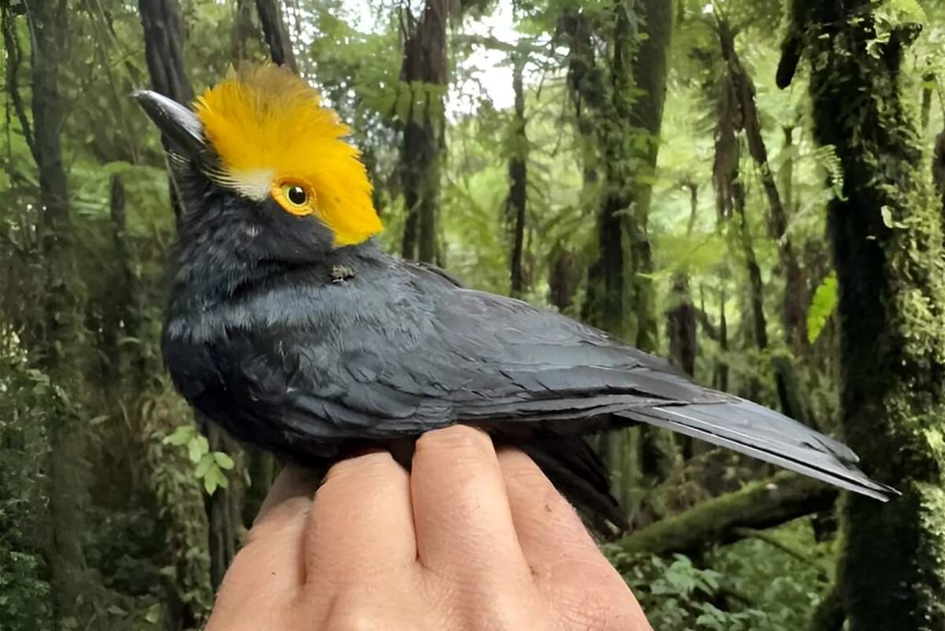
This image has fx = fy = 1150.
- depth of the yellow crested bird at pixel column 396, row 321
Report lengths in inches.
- About 11.1 inches
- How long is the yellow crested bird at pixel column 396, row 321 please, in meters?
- About 0.205 meters
